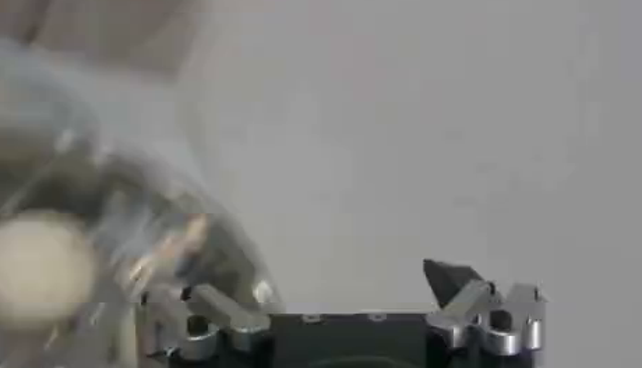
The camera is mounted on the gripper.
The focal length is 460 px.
the spot at [191, 17] observed depth:
82.2 cm
the spot at [182, 170] camera range:
70.3 cm
distance camera to the spot at [603, 172]:
36.1 cm
the spot at [454, 257] → the spot at [60, 343] length:
33.5 cm
depth to the spot at [454, 257]:
44.3 cm
the spot at [194, 130] depth:
78.5 cm
